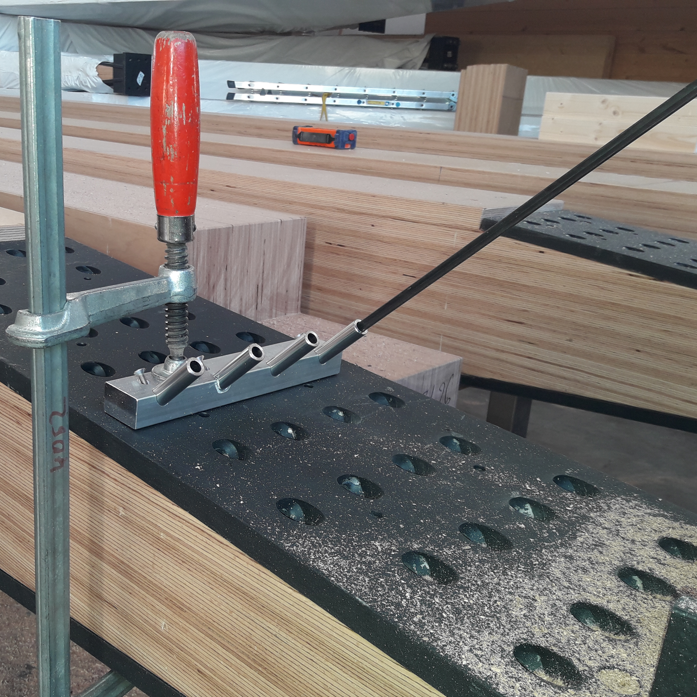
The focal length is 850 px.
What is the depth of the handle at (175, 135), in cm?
57.3
